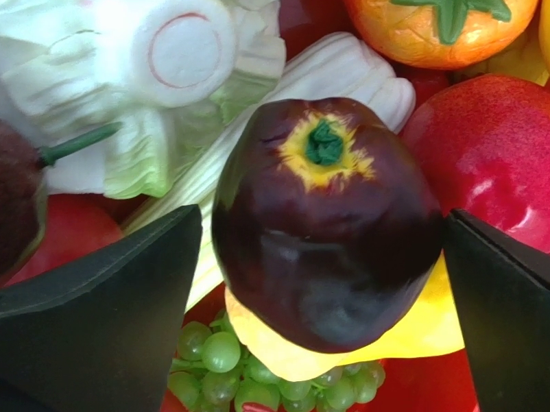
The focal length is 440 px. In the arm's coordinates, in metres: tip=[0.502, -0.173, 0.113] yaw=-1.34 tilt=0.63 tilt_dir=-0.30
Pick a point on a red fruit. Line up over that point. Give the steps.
Red fruit: pixel (498, 138)
Where the gripper would land: (318, 214)
Gap right in the picture ~ 0.063 m
Gap up in the picture ~ 0.022 m
Picture right, in the arm's axes = (cos(yaw), sin(yaw)) = (cos(-1.34), sin(-1.34)) = (0.229, -0.973)
Picture up, in the arm's axes = (-sin(yaw), cos(yaw)) = (0.973, 0.229)
Move = gap right * picture right + gap up * picture up = 0.063 * (0.229, -0.973) + 0.022 * (0.973, 0.229) = (0.036, -0.056) m
Goal = tip + move = (0.502, -0.173) + (0.036, -0.056) = (0.538, -0.229) m
Distance to move = sqrt(0.036**2 + (-0.056)**2) = 0.067 m
Lined up before moving (within 0.02 m)? 0.067 >= 0.02, so no
